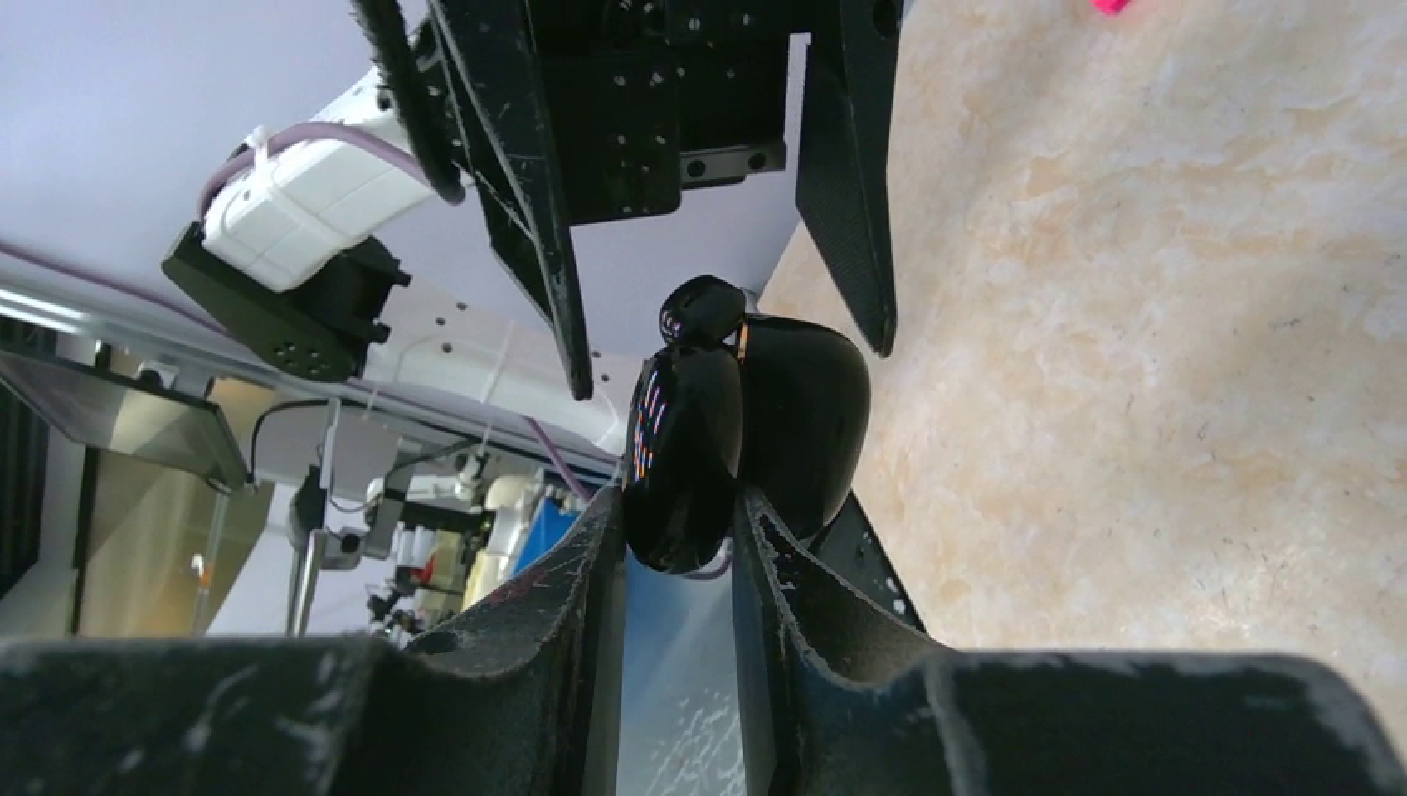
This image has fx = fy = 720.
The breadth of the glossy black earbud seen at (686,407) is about 0.8 inches.
